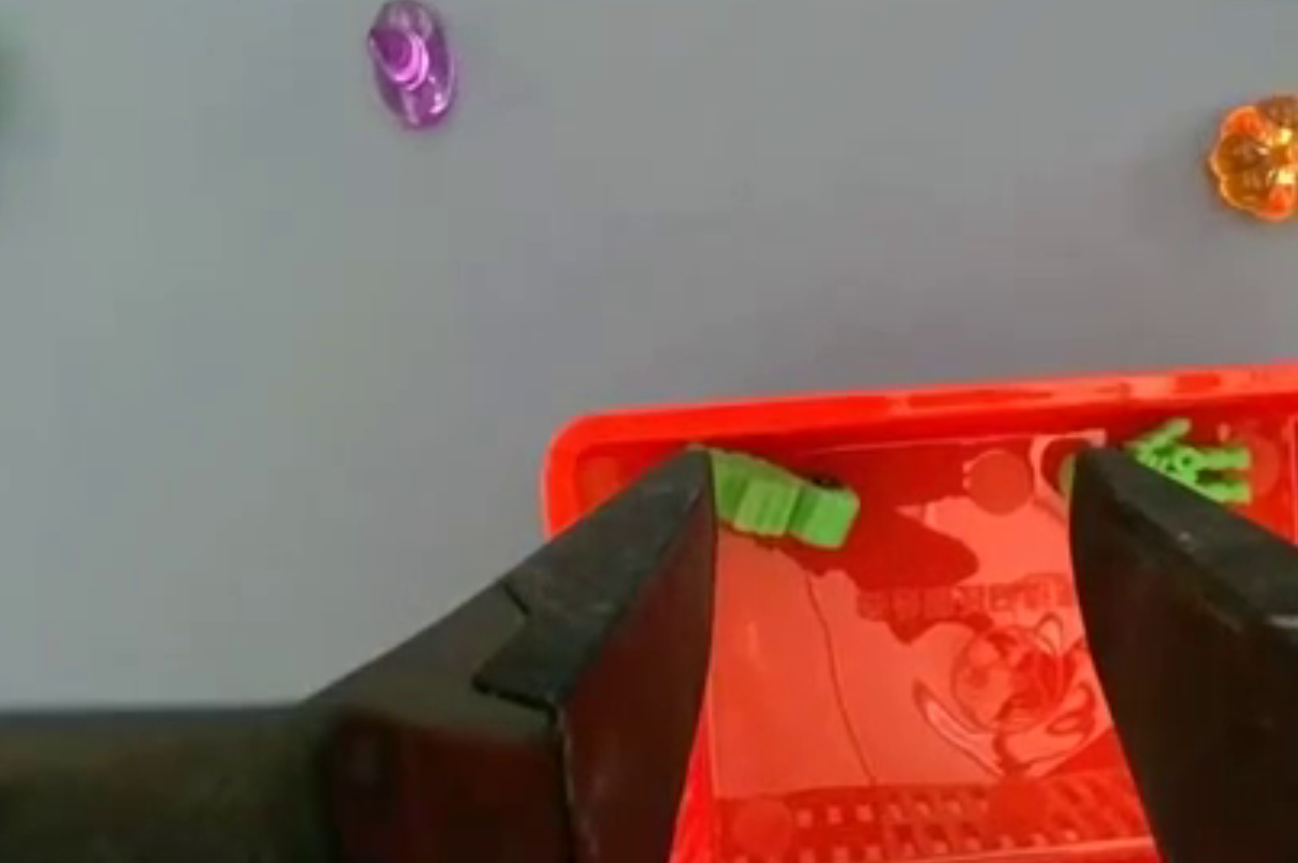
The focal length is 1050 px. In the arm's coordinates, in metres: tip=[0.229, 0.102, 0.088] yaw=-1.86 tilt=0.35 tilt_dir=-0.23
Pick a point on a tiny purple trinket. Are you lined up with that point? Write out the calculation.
Tiny purple trinket: pixel (410, 49)
Spot straight below the gripper: (882, 443)
Error right in the picture ≈ -0.087 m
Error up in the picture ≈ 0.069 m
Picture right, in the arm's axes = (cos(yaw), sin(yaw)) = (cos(-1.86), sin(-1.86)) = (-0.285, -0.958)
Picture up, in the arm's axes = (-sin(yaw), cos(yaw)) = (0.958, -0.285)
Move = error right × picture right + error up × picture up = -0.087 × (-0.285, -0.958) + 0.069 × (0.958, -0.285) = (0.091, 0.064) m
Target = tip + move = (0.229, 0.102) + (0.091, 0.064) = (0.320, 0.166) m
Distance to move = √(0.091² + 0.064²) = 0.111 m
Lined up (within 0.02 m)? 0.111 ≥ 0.02, so no
